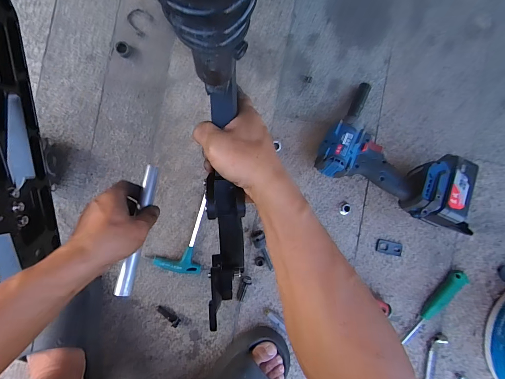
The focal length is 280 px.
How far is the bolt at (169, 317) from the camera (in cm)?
49.4
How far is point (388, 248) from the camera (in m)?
0.540
